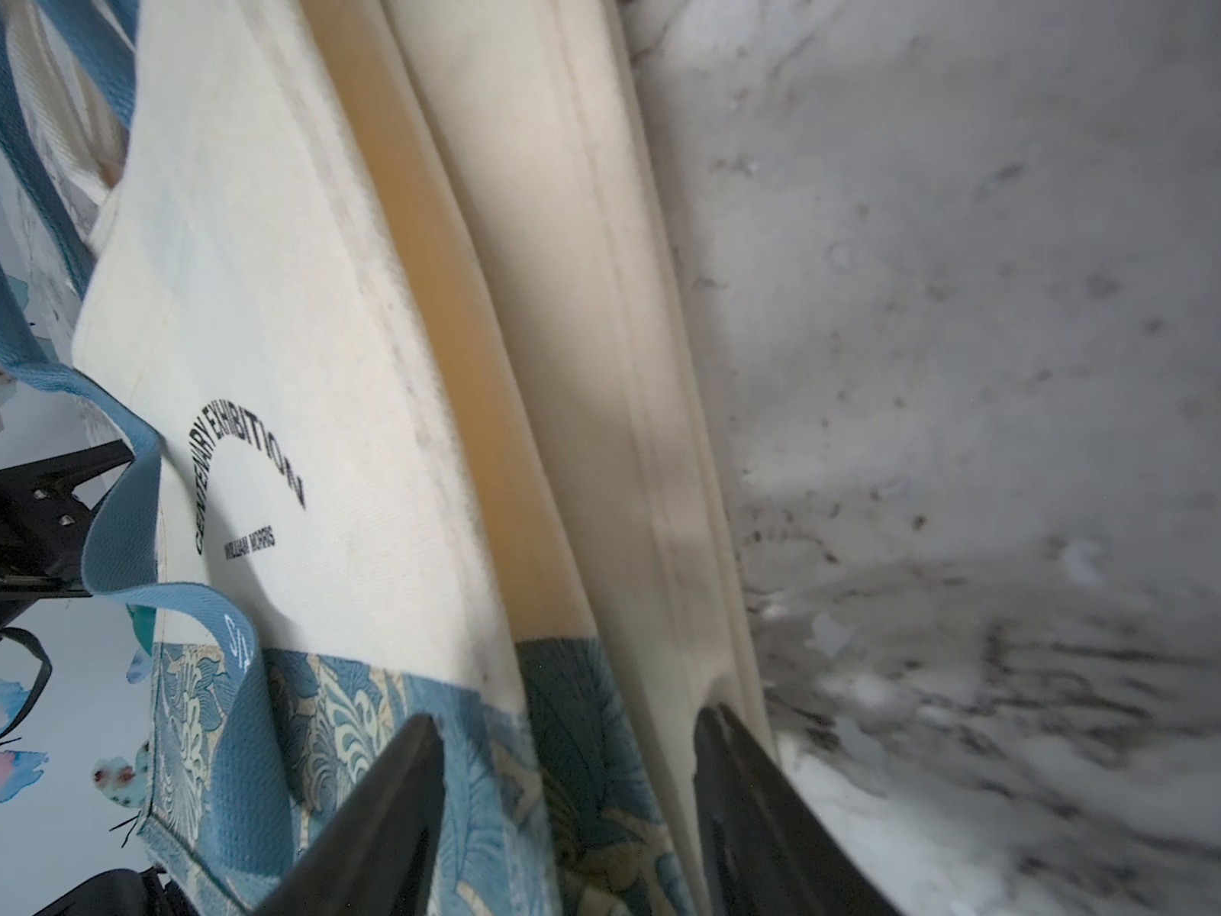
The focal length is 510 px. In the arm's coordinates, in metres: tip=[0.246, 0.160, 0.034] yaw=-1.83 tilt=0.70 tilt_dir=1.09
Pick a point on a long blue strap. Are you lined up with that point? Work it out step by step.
Long blue strap: pixel (249, 841)
Where the gripper would land if lowered vertically: (559, 747)
Gap right in the image ≈ -0.106 m
Gap up in the image ≈ -0.086 m
Image right, in the arm's axes = (cos(yaw), sin(yaw)) = (cos(-1.83), sin(-1.83)) = (-0.256, -0.967)
Image up, in the arm's axes = (-sin(yaw), cos(yaw)) = (0.967, -0.256)
Move = gap right × image right + gap up × image up = -0.106 × (-0.256, -0.967) + (-0.086) × (0.967, -0.256) = (-0.056, 0.125) m
Goal = tip + move = (0.246, 0.160) + (-0.056, 0.125) = (0.190, 0.285) m
Length of the move = √((-0.056)² + 0.125²) = 0.137 m
Lined up (within 0.02 m)? 0.137 ≥ 0.02, so no
